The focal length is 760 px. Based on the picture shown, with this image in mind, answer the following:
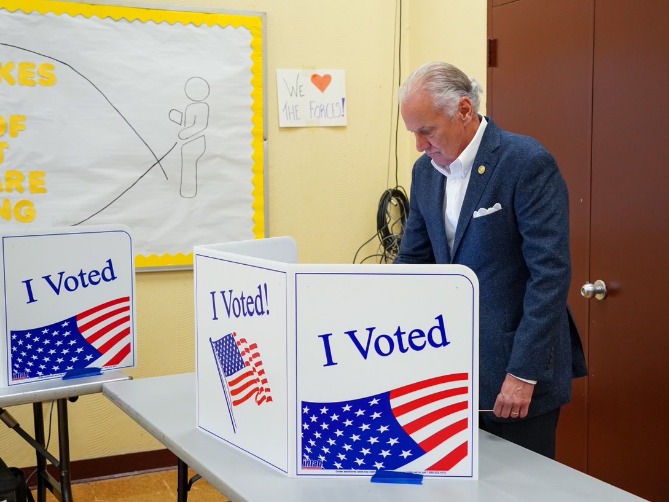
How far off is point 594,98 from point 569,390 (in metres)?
1.11

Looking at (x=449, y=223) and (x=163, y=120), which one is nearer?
(x=449, y=223)

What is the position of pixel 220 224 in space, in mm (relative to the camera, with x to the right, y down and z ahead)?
(-509, -118, 3399)

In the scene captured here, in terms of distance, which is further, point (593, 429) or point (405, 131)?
point (405, 131)

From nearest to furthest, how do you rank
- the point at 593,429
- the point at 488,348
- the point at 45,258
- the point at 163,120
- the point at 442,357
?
1. the point at 442,357
2. the point at 488,348
3. the point at 45,258
4. the point at 593,429
5. the point at 163,120

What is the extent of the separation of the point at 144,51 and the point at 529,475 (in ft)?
8.23

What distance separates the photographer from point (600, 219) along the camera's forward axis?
238 centimetres

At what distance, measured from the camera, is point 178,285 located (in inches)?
133

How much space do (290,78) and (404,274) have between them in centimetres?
235

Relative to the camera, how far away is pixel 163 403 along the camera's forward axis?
71.8 inches

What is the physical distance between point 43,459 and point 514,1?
7.20 ft

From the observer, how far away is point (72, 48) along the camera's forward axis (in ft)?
10.1

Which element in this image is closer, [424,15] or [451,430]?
[451,430]

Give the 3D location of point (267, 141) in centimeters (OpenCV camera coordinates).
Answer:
(-31, -50, 346)

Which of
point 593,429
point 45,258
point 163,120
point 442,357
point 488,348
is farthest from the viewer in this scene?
point 163,120

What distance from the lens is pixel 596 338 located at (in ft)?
7.91

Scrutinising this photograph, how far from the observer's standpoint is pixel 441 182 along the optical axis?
5.78ft

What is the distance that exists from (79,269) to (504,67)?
1.69 meters

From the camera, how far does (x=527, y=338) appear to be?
154 cm

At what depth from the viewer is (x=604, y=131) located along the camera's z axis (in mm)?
2347

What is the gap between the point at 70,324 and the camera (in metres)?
2.05

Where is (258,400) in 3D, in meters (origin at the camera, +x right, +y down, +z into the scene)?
(-0.14, 0.28, 1.41)

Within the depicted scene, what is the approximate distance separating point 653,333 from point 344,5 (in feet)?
7.02
